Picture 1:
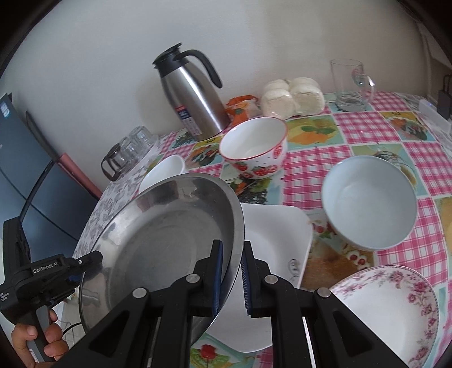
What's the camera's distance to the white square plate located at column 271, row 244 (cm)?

19.9 centimetres

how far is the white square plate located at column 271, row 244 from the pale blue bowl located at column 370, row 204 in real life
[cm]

13.1 centimetres

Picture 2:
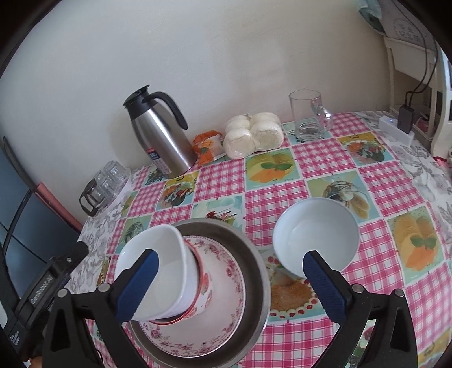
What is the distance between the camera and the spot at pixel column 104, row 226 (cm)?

49.9 centimetres

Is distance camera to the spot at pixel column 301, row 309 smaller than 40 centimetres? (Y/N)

Y

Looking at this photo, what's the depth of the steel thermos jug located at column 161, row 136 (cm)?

41.1 centimetres

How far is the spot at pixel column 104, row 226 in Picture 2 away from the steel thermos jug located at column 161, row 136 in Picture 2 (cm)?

38.7 centimetres

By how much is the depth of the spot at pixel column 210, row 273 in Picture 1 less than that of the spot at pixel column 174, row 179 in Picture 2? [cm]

40.9 centimetres

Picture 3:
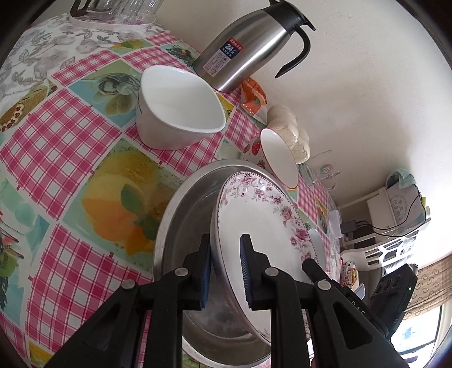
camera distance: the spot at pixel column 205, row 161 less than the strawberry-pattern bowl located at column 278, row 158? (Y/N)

Y

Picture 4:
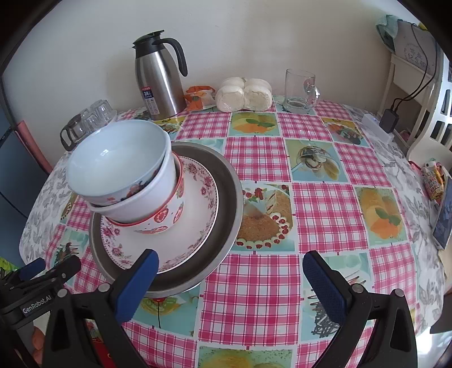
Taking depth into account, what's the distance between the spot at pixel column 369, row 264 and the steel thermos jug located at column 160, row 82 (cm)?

60.6 centimetres

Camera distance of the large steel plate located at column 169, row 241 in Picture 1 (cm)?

18.5 centimetres

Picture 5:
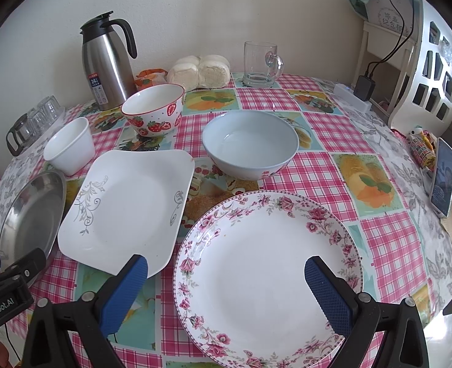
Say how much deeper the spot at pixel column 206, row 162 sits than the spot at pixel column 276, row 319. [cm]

12.8 centimetres

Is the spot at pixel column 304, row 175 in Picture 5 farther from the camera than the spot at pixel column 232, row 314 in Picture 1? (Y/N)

Y

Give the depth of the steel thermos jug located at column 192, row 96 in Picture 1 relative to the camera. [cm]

36.8 centimetres

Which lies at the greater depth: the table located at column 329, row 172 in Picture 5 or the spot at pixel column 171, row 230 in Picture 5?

the table located at column 329, row 172 in Picture 5

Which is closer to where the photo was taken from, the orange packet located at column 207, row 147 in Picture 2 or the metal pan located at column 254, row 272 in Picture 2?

the metal pan

